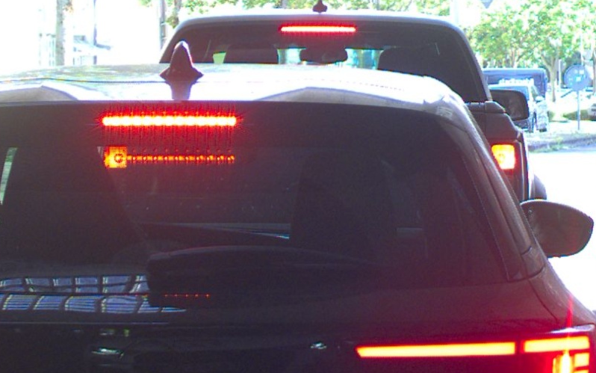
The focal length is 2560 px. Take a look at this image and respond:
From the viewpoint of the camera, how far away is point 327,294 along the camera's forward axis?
175 inches

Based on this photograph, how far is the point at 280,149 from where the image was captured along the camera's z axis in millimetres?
4765

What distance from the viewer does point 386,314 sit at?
447cm

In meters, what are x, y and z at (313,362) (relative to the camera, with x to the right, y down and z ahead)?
(0.03, 0.29, 4.31)

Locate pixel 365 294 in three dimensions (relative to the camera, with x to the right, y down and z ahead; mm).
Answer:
(118, 188, 4483)

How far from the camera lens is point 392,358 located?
441cm

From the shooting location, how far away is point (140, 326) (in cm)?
444

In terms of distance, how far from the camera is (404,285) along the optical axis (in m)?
4.54

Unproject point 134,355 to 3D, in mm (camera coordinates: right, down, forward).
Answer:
(-275, 283, 4345)

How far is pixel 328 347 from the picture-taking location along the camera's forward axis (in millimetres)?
4346

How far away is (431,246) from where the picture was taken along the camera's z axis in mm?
4758

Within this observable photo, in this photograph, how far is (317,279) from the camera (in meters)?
4.45
